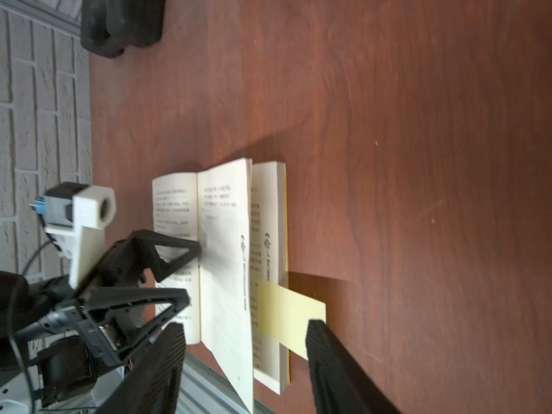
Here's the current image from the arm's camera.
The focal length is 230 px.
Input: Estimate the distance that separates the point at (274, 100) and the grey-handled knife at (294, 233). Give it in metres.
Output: No grey-handled knife visible.
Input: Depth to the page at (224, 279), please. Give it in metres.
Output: 0.26 m.
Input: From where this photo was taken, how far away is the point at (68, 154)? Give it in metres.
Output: 0.61 m.
